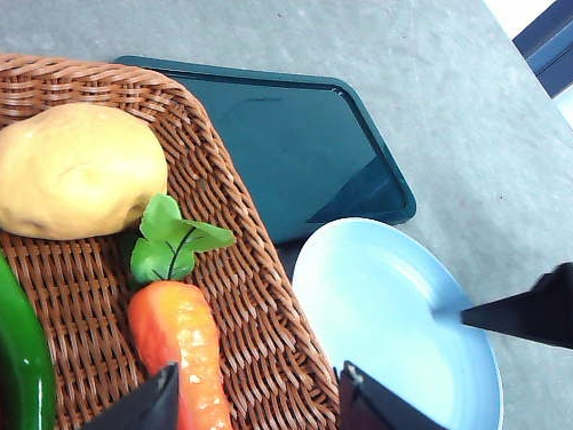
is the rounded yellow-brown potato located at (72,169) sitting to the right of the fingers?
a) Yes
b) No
b

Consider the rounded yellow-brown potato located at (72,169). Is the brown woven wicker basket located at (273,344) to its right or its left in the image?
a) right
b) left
a

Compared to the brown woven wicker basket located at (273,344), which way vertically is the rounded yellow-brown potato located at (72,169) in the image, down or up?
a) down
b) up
b

